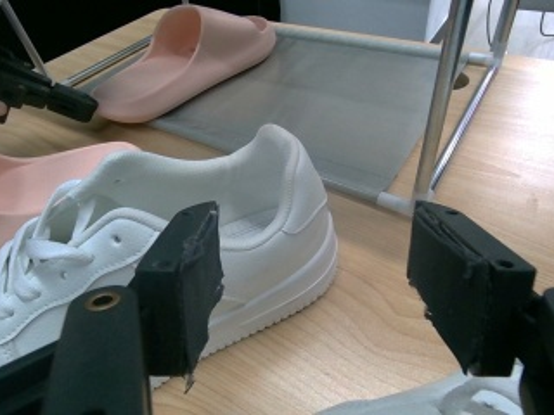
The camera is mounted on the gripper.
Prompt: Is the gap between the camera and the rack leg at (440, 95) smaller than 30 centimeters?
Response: yes

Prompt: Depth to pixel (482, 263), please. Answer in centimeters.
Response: 7.1

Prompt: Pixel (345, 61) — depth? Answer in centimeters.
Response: 45.6

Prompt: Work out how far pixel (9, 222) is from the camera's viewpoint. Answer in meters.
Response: 0.288

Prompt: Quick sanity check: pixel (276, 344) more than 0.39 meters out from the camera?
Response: no

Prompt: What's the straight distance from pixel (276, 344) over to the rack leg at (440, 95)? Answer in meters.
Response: 0.171

